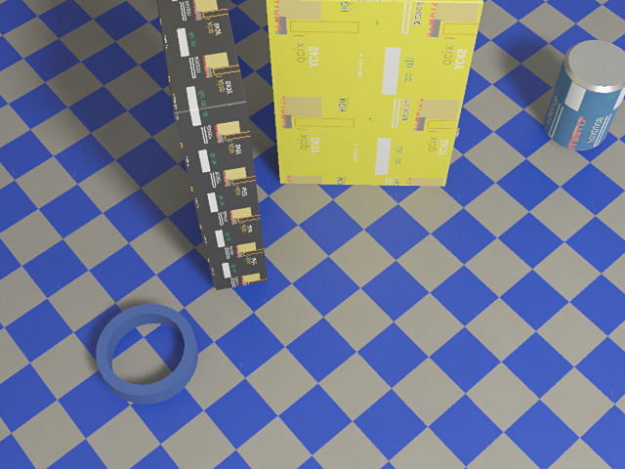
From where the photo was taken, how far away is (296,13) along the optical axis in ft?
2.488

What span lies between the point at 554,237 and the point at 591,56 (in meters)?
0.199

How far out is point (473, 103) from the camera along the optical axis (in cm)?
104.1

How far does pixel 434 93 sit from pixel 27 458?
1.710ft

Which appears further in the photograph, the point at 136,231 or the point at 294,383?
the point at 136,231

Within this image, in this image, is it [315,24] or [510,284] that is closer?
[315,24]

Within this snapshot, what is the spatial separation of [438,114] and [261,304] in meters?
0.266

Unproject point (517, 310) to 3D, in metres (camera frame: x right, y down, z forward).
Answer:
(0.212, 0.078, 0.899)

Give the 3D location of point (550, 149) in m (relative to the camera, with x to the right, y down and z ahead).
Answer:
(0.275, -0.098, 1.004)

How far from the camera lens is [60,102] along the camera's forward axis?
1049 millimetres

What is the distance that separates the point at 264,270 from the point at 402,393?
0.616 feet

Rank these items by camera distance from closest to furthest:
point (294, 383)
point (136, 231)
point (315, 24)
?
point (315, 24) < point (294, 383) < point (136, 231)

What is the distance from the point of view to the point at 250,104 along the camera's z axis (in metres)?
1.044

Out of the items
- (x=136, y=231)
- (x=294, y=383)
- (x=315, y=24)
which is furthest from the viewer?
(x=136, y=231)

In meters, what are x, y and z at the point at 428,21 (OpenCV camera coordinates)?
(0.101, -0.186, 0.762)

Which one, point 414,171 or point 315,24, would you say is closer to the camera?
point 315,24

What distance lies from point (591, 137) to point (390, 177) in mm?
233

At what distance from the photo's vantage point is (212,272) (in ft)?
2.888

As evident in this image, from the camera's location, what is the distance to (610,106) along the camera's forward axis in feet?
3.067

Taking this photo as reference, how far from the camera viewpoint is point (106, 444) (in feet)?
2.730

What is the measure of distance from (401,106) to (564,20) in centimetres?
37.2

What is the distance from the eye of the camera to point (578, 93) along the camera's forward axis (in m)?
0.925

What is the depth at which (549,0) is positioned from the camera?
112.8 cm
